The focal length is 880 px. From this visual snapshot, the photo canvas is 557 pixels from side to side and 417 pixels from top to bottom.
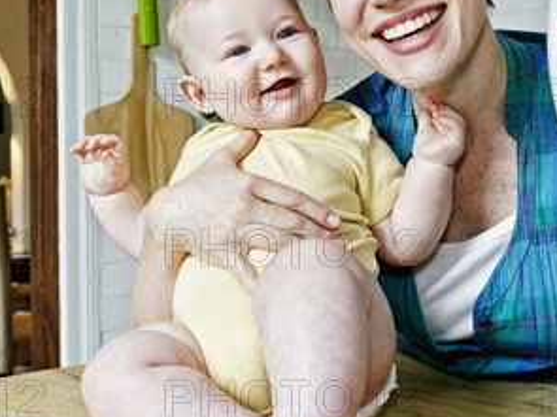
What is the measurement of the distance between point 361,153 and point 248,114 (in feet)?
0.46

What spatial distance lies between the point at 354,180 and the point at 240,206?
167 mm

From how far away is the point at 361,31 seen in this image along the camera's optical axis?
98cm

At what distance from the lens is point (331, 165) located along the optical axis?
97cm

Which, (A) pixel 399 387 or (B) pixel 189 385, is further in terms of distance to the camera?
(A) pixel 399 387

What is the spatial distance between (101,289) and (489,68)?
5.09 feet

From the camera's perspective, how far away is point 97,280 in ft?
7.83

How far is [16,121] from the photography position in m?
6.84

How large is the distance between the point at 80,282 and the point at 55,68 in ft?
1.85

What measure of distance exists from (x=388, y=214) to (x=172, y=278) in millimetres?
252

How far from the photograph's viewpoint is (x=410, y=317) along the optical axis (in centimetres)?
110

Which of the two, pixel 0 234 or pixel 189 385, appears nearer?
pixel 189 385

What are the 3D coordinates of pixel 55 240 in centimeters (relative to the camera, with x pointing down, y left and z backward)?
(8, 58, -239)

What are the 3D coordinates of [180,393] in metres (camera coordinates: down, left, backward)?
(0.16, 0.08, -0.77)

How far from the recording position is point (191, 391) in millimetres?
772

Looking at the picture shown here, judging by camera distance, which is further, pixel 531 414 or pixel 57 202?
pixel 57 202

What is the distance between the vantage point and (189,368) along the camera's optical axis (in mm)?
813

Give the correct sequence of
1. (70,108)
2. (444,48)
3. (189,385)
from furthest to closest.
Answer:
(70,108), (444,48), (189,385)

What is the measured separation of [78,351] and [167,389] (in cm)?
166

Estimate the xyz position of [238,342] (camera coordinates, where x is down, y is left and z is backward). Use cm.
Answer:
(13, 4, -85)

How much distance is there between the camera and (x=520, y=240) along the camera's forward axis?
3.36 ft

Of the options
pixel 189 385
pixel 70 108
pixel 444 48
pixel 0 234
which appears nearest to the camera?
pixel 189 385

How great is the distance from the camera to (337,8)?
989 millimetres
